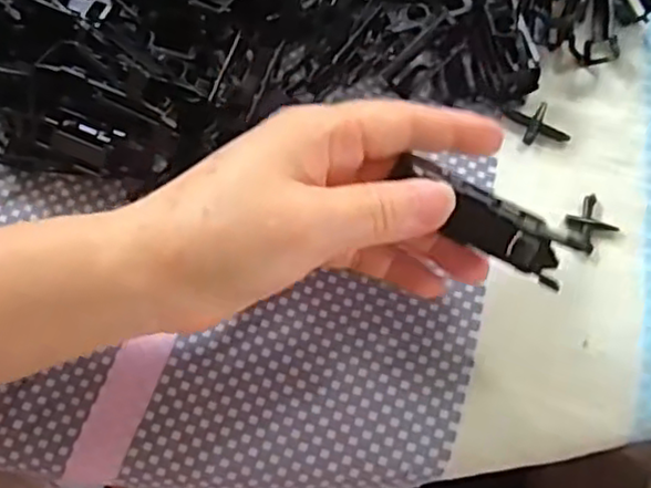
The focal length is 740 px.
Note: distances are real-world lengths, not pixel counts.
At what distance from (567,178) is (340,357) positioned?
0.117m

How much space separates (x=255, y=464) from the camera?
271 millimetres

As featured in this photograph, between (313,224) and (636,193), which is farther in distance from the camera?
(636,193)

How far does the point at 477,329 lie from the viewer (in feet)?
0.940

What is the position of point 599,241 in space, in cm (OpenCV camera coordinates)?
(10.6, -0.2, 29.8)

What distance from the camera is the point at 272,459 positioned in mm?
272

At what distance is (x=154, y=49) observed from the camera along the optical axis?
0.944 feet

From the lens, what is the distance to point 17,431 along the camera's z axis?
0.887 ft

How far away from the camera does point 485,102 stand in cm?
31.2

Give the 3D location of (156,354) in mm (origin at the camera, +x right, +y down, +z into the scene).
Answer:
(-64, 40, 278)

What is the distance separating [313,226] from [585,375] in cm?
12.7

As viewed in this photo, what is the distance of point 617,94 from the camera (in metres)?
0.315

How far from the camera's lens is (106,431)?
271 mm

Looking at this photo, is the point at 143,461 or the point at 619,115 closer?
the point at 143,461

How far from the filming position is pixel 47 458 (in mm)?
269

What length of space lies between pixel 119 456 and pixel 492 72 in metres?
0.207

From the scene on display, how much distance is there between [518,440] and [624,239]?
0.290ft

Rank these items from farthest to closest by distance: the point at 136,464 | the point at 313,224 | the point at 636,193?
the point at 636,193, the point at 136,464, the point at 313,224

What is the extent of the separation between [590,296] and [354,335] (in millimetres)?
90

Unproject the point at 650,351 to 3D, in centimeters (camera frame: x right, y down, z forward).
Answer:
(11.8, 3.8, 28.9)

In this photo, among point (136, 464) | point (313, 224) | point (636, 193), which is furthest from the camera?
point (636, 193)

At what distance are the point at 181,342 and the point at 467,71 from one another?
0.537 feet

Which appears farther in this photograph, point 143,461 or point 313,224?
point 143,461
